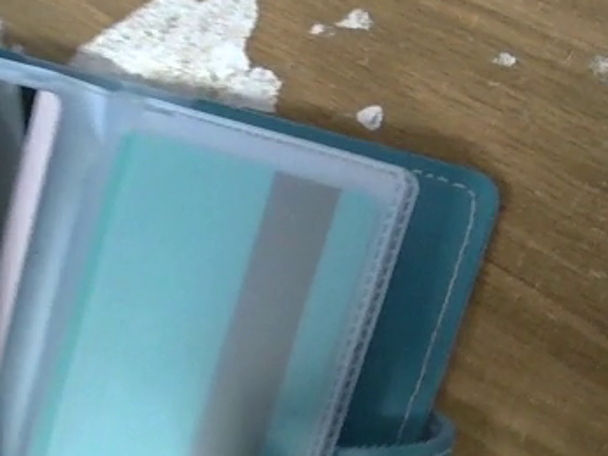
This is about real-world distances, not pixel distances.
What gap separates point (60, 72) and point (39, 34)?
0.58 inches

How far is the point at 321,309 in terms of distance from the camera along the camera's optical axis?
0.362 ft

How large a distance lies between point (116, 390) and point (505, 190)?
0.077 meters

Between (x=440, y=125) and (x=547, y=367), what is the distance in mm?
46

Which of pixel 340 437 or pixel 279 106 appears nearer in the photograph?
pixel 340 437

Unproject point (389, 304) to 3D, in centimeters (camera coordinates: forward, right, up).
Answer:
(11.4, 1.4, -1.3)

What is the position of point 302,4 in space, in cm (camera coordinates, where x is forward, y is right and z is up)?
(13.3, 0.0, 4.2)

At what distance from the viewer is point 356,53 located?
0.423ft

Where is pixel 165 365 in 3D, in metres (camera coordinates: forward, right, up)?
(0.118, -0.024, -0.024)

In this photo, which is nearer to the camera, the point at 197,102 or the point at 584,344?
the point at 584,344

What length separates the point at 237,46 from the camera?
136 mm

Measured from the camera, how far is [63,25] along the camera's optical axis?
0.483ft

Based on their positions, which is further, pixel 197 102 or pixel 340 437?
pixel 197 102

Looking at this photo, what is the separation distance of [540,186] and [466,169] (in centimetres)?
1.3

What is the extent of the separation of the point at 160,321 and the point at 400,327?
0.137 ft

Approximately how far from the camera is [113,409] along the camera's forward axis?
121mm

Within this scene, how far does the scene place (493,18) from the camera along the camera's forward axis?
12.3 cm

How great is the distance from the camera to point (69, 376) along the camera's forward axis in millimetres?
126

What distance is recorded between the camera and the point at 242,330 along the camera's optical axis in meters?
0.114

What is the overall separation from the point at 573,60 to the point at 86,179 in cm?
8.7

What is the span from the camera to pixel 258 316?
11.4 centimetres
